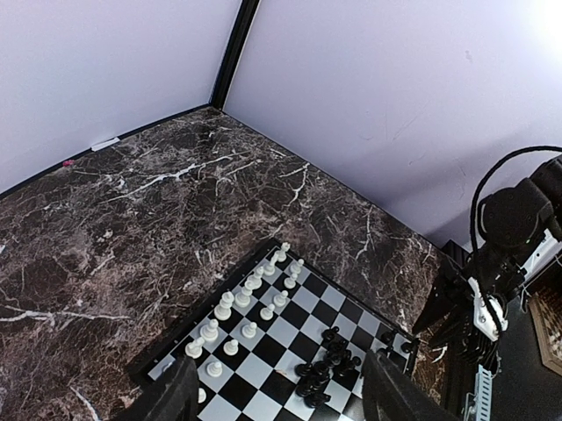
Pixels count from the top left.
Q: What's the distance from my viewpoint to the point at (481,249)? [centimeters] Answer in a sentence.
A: Relative to the camera, the point at (481,249) sits at a depth of 29.3 cm.
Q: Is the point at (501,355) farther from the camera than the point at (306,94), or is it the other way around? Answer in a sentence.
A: Checking the point at (501,355) against the point at (306,94), the farther from the camera turns out to be the point at (306,94).
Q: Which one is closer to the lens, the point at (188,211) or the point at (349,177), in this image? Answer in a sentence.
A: Between the point at (188,211) and the point at (349,177), the one more in the foreground is the point at (188,211).
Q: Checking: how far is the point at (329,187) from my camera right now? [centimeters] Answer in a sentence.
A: The depth of the point at (329,187) is 64.3 cm.
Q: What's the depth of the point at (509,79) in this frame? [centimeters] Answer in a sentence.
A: The point at (509,79) has a depth from the camera of 44.9 cm.
